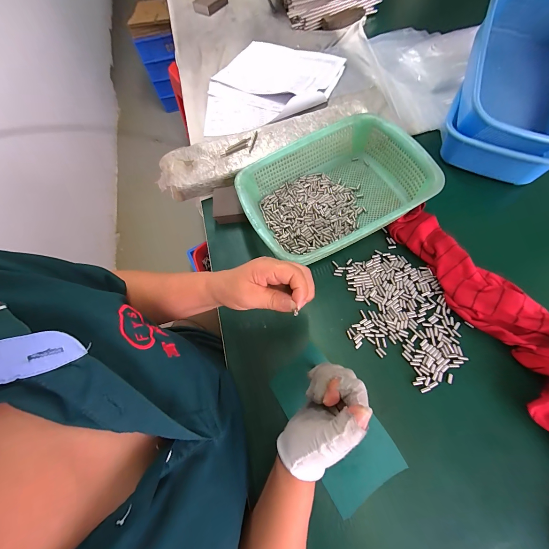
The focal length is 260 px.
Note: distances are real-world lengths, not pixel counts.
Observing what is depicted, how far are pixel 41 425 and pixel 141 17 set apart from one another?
202.2 centimetres

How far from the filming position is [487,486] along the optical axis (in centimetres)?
30.6

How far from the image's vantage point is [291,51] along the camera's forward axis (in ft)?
2.366

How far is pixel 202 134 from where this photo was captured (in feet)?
1.997

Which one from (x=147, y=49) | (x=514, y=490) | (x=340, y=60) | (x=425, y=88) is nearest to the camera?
(x=514, y=490)

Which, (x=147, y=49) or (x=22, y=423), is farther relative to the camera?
(x=147, y=49)

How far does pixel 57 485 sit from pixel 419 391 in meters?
0.384

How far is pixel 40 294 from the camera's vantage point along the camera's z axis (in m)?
0.204

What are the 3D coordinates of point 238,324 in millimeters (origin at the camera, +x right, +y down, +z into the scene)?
(-58, 80, 416)

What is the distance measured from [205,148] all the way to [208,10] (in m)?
0.695

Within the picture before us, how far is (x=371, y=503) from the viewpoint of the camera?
1.020 feet

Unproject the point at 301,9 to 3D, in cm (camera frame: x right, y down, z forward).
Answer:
(7.8, -78.2, 76.9)

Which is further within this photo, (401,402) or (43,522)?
(401,402)

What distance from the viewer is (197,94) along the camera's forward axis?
2.178 feet

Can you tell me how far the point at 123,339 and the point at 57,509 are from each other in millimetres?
109

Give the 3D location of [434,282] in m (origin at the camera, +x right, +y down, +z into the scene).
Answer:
(0.255, 0.013, 0.416)

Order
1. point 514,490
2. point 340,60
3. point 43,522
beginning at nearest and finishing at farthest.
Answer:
point 43,522
point 514,490
point 340,60

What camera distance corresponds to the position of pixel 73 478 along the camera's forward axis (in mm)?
152

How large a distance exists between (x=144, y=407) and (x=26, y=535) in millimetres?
73

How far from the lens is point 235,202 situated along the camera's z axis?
49.0 cm

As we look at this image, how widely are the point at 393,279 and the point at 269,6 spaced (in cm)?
101.3

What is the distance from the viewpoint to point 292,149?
472mm

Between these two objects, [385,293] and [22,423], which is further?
[385,293]
